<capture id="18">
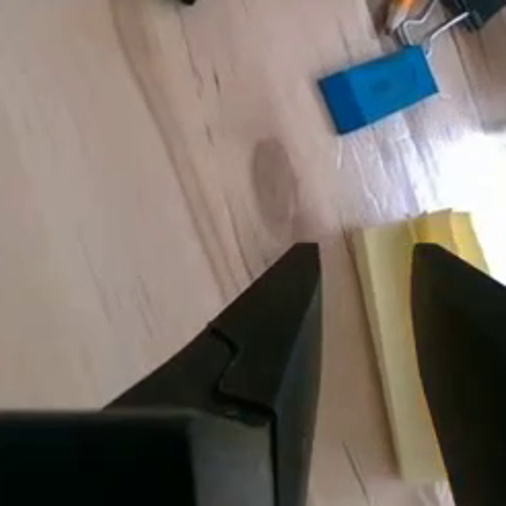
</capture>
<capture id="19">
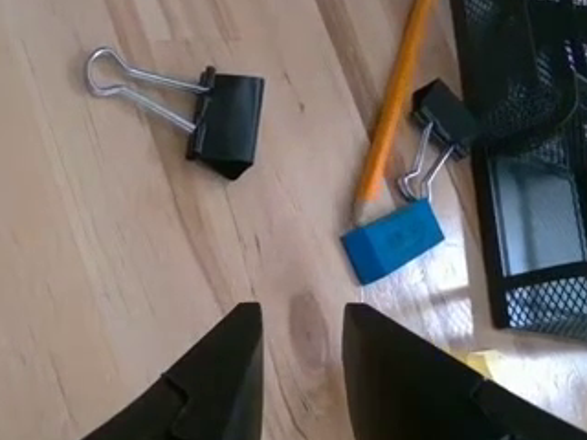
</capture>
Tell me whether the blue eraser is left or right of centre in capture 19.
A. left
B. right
B
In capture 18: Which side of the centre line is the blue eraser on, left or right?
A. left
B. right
B
